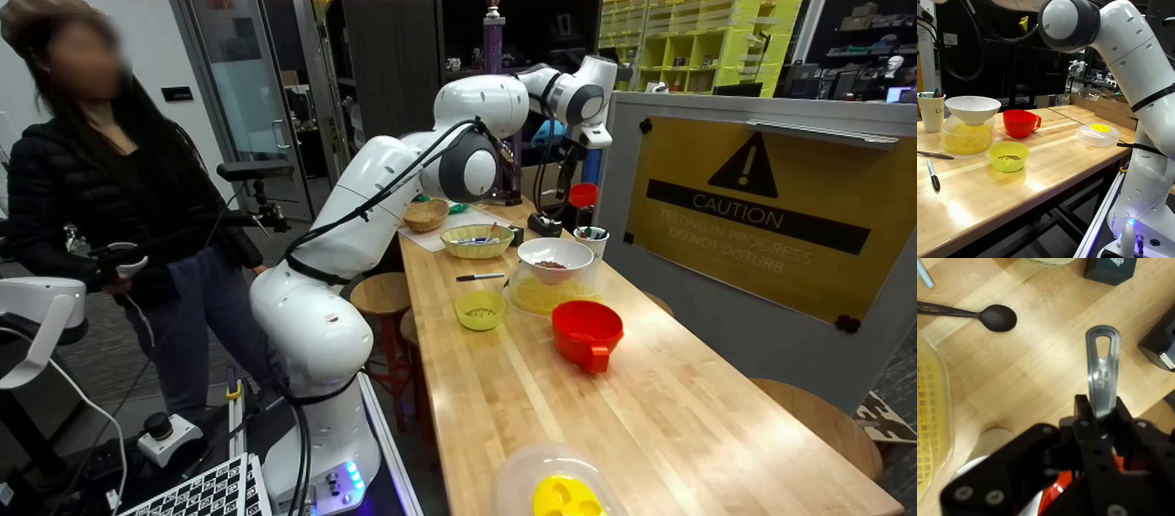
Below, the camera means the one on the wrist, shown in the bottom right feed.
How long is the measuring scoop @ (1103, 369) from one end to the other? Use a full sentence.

The maximum extent of the measuring scoop @ (1103, 369) is roughly 5 centimeters.

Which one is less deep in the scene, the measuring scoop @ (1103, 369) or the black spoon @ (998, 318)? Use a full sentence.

Out of the measuring scoop @ (1103, 369) and the black spoon @ (998, 318), closest to the camera is the measuring scoop.

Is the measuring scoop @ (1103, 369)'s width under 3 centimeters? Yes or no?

yes

